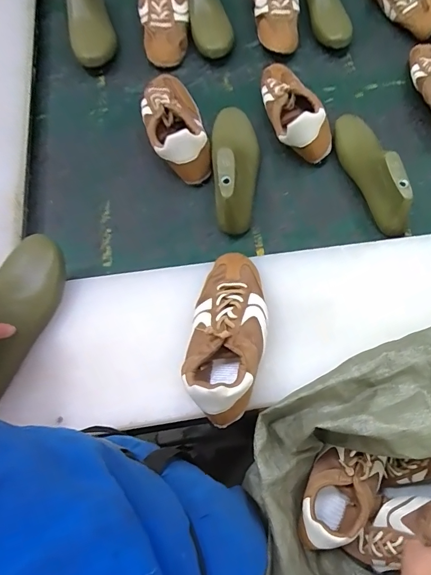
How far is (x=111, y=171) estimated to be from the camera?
0.832 meters

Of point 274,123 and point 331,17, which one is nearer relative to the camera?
point 274,123

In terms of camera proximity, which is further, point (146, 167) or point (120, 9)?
point (120, 9)

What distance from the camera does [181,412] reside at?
20.40 inches

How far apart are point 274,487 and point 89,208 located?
0.590 meters

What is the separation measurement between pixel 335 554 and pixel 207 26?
104.1 centimetres

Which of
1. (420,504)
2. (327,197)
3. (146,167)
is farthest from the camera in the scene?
(146,167)

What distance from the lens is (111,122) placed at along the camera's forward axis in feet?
2.947

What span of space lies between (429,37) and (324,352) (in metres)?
0.789

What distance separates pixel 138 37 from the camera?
1.007 m

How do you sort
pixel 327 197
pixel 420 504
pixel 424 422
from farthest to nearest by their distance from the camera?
pixel 327 197 > pixel 420 504 > pixel 424 422

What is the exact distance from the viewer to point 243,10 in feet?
3.339

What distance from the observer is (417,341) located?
43.2 centimetres

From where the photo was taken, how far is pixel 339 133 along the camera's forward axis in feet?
2.451

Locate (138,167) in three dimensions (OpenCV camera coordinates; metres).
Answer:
(-0.119, -0.199, 0.829)

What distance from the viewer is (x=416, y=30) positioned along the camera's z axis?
90.5cm

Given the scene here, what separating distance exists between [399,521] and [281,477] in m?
0.198

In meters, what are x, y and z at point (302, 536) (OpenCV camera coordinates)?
(0.126, 0.368, 0.465)

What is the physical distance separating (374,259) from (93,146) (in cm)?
58.7

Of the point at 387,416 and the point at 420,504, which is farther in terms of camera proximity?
the point at 420,504

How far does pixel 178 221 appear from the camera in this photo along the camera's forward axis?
0.754m

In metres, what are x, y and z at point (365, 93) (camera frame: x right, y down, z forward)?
(0.345, -0.396, 0.870)

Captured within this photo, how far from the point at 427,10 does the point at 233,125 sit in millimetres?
536
